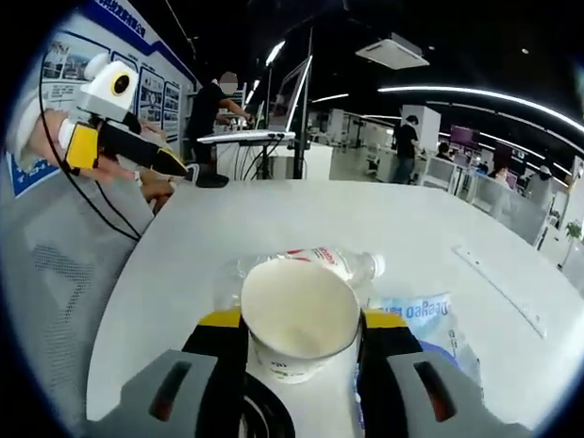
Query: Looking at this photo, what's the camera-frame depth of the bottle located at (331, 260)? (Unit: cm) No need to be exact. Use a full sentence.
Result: The camera sees the bottle located at (331, 260) at a depth of 18 centimetres.
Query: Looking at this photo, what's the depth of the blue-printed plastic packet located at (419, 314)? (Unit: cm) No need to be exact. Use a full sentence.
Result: The camera sees the blue-printed plastic packet located at (419, 314) at a depth of 16 centimetres.
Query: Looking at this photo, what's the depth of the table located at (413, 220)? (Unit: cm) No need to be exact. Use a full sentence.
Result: The camera sees the table located at (413, 220) at a depth of 42 centimetres.
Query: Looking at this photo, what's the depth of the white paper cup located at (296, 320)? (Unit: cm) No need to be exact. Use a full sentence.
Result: The camera sees the white paper cup located at (296, 320) at a depth of 9 centimetres.
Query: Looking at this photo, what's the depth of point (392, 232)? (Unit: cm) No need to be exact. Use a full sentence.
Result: The camera sees point (392, 232) at a depth of 35 centimetres.
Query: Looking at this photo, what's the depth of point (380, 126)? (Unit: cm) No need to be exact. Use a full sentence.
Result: The camera sees point (380, 126) at a depth of 430 centimetres.
